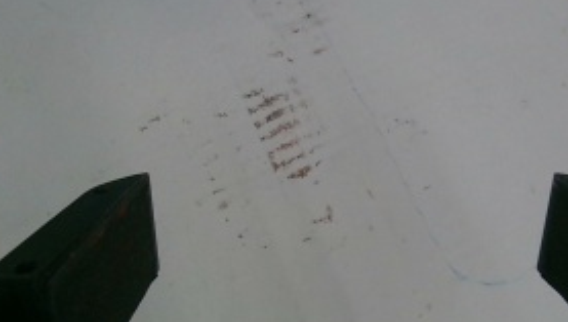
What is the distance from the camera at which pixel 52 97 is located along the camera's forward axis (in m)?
0.312

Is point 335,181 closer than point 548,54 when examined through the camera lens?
Yes

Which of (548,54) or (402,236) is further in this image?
(548,54)

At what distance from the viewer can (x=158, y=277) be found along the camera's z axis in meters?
0.271

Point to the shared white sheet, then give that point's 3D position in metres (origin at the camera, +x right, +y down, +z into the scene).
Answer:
(179,54), at (-0.075, -0.077, 0.326)

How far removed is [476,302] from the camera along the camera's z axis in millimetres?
271

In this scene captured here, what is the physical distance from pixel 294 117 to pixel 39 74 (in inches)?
7.06

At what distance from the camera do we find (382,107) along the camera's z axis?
0.316 metres

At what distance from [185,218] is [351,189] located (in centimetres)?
10.9

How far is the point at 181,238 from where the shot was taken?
28.0cm

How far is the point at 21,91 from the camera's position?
31.3 cm

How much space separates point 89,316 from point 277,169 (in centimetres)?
22.8

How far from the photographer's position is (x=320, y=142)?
305 millimetres

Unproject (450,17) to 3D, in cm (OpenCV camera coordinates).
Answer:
(13.1, -11.3, 34.5)

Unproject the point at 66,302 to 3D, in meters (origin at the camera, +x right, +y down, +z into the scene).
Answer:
(-0.031, 0.020, 0.065)

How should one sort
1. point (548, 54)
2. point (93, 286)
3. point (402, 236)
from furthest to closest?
point (548, 54) > point (402, 236) > point (93, 286)

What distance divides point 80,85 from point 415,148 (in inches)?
9.28

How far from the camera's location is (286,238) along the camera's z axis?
0.282 meters
